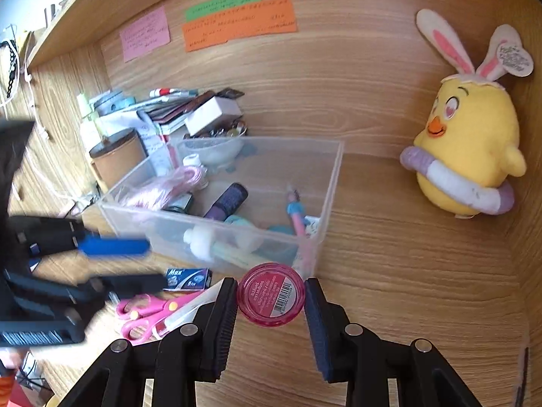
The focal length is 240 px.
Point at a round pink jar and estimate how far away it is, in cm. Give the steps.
Position in the image: (271, 299)
Edges: (271, 262), (271, 327)
Apparent size = 327 − 262 = 65 px
Actual size ≈ 3.4 cm
Depth = focal length × actual size / apparent size = 240 × 3.4 / 65 = 12.6 cm
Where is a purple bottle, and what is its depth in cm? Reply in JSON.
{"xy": [227, 200], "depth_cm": 27.0}
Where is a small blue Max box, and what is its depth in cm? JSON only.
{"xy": [187, 279], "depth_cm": 22.3}
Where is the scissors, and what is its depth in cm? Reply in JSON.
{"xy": [147, 310], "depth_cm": 19.7}
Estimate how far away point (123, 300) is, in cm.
11.4
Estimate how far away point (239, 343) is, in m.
0.17
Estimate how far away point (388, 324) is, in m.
0.16
